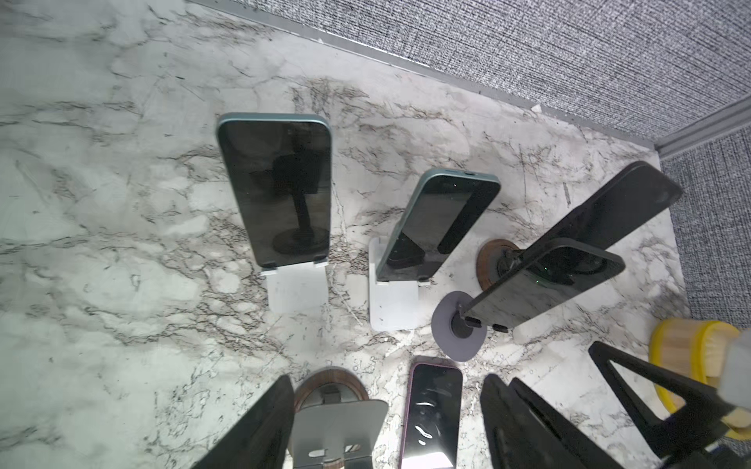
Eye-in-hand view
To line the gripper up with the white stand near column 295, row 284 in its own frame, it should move 100 mm to the left and 91 mm down.
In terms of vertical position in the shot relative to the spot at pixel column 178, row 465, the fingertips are further up.
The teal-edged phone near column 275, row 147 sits 149 mm from the gripper's fingertips.
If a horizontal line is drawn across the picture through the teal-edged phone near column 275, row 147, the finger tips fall below it.
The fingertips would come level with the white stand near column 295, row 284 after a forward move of 183 mm.
